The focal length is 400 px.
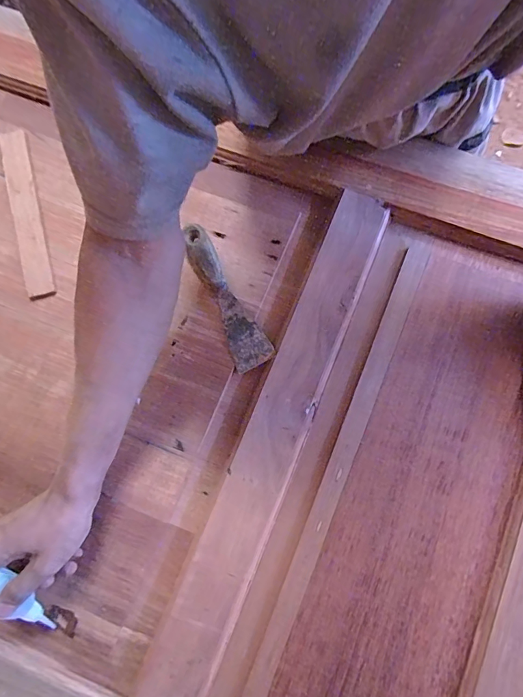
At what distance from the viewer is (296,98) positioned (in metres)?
0.287

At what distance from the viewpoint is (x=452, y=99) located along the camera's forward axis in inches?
18.03

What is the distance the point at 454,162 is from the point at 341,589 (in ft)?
1.675

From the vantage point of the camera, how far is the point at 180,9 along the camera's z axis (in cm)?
23.1

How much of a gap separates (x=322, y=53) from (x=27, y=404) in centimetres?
43.8

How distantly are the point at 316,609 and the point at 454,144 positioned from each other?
0.569 m

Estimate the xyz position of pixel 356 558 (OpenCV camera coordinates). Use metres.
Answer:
(0.099, 0.219, 0.389)

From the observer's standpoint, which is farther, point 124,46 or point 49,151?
point 49,151

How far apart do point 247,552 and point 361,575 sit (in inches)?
4.71

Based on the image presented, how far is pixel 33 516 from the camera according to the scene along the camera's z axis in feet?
1.225

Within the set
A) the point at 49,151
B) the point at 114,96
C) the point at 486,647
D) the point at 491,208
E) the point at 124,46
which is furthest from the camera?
the point at 49,151

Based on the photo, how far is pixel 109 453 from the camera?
1.302 feet

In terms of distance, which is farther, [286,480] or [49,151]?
[49,151]

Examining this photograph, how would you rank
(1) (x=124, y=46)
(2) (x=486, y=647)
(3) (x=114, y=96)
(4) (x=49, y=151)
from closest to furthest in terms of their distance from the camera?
(1) (x=124, y=46)
(3) (x=114, y=96)
(2) (x=486, y=647)
(4) (x=49, y=151)

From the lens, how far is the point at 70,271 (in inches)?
20.06

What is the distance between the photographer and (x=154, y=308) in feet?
1.205

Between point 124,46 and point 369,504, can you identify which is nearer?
point 124,46

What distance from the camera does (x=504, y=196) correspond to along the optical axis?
0.482 m

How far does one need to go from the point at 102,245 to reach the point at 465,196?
1.370 feet

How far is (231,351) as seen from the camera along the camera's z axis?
464 millimetres

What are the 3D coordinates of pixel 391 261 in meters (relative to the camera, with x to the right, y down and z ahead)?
(0.158, -0.103, 0.479)

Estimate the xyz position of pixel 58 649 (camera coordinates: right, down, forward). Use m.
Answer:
(-0.206, 0.308, 0.397)

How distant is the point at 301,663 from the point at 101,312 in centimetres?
38.7
